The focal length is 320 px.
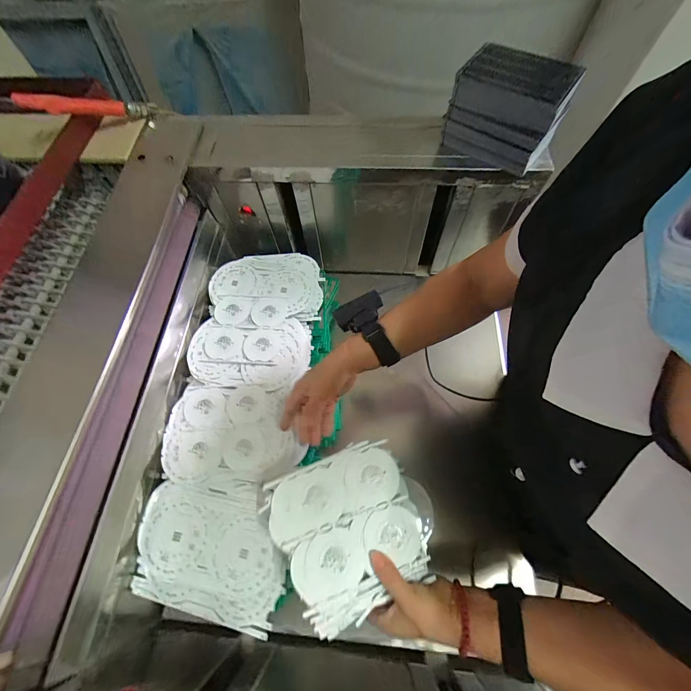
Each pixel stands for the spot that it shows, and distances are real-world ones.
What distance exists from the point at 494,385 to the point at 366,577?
0.486 meters

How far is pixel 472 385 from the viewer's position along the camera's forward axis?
0.719 metres

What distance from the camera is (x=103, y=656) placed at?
0.414 m

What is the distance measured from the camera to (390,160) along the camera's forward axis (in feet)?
1.740

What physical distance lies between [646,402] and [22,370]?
695 mm

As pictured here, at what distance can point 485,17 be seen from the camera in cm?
78.3

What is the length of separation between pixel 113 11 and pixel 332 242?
4.679ft

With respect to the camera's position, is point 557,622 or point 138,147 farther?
point 138,147

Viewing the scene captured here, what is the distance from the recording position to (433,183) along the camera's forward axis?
0.547m

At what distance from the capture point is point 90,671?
37.7 cm

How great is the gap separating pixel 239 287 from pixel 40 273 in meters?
0.312

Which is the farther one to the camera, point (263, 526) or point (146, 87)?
point (146, 87)

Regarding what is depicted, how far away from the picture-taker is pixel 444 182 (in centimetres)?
54.0

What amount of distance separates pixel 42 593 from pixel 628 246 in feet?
2.022

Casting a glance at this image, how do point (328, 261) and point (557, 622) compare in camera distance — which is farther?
point (328, 261)

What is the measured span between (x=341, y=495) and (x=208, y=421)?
25.6cm

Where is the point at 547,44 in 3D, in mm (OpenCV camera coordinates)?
(572, -851, 907)

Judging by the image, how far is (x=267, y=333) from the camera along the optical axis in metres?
0.573

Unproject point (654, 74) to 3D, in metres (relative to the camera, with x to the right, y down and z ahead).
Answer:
(0.679, -0.597, 0.705)

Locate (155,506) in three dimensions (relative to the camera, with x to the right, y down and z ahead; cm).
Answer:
(-27.7, 23.6, 46.9)

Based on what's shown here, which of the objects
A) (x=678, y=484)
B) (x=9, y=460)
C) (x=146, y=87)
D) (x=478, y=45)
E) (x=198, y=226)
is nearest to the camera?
(x=678, y=484)

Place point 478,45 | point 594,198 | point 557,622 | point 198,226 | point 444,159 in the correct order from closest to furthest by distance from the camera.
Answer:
1. point 594,198
2. point 557,622
3. point 444,159
4. point 198,226
5. point 478,45

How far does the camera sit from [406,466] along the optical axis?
0.822 meters
